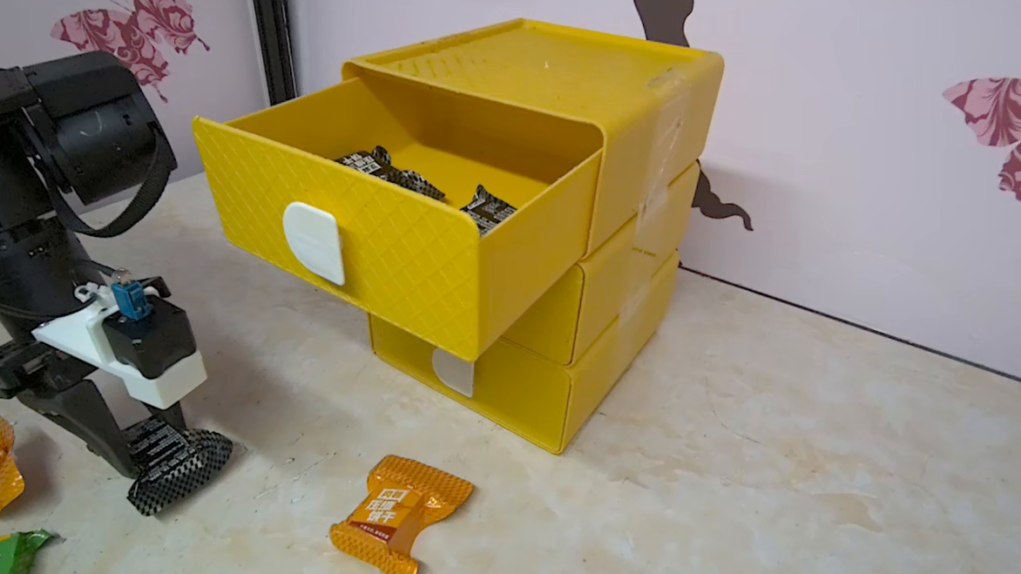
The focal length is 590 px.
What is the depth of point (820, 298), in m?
0.637
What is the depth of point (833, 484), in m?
0.421
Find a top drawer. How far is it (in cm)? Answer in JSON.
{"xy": [449, 281], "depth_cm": 24.9}
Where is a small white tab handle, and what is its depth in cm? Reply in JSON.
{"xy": [310, 226], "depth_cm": 27.2}
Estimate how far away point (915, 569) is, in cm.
37.2
